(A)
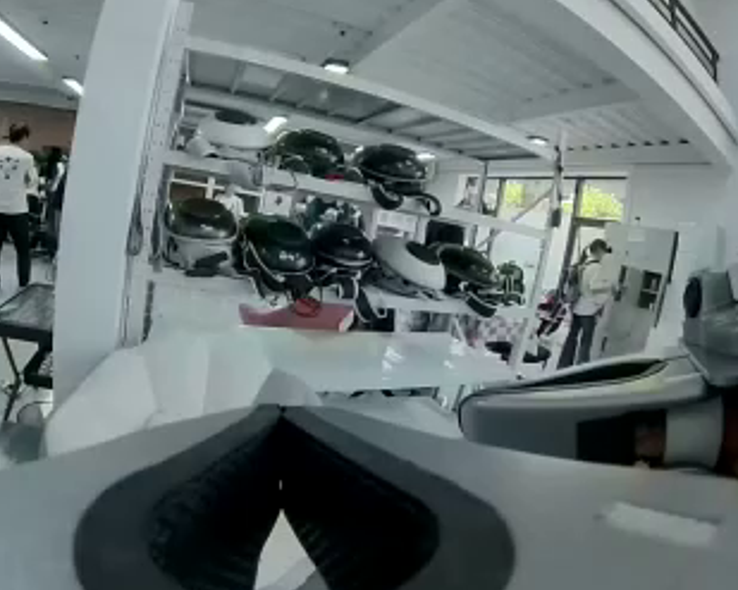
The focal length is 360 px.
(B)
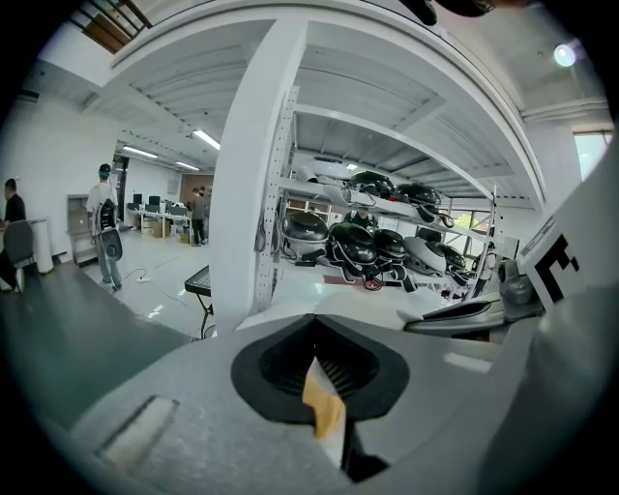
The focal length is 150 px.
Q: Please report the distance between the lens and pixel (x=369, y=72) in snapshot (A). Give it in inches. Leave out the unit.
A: 117.6
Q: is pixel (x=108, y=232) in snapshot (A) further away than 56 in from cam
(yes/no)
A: No
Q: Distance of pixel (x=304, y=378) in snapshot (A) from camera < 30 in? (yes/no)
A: No
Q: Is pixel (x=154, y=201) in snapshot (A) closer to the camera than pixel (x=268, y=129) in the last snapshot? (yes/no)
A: No
